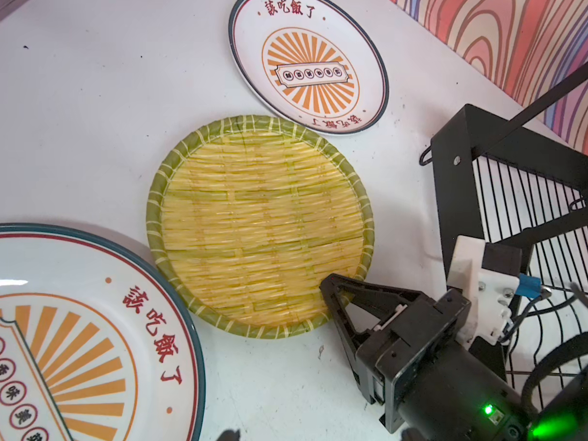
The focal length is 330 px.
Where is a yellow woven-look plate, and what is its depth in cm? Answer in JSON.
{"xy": [261, 212], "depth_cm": 27.7}
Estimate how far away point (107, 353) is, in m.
0.209
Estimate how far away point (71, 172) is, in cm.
23.7
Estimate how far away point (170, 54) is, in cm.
29.8
